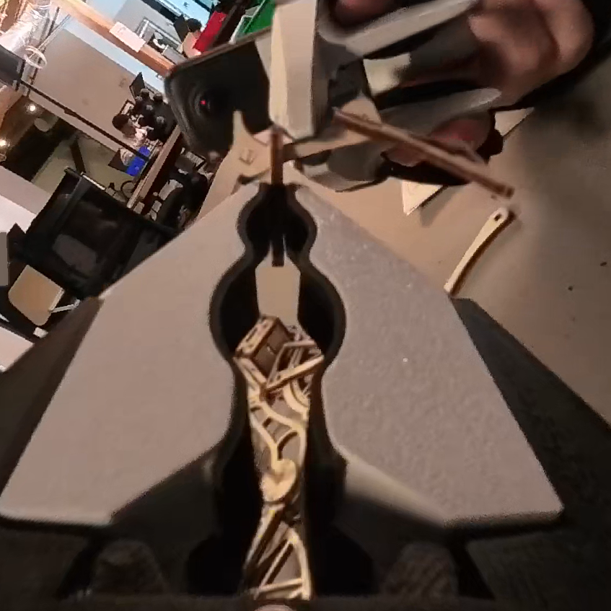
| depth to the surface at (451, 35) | 0.19 m |
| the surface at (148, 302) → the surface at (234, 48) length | 0.21 m |
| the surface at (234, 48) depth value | 0.26 m |
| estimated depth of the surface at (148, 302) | 0.09 m |
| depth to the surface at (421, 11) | 0.16 m |
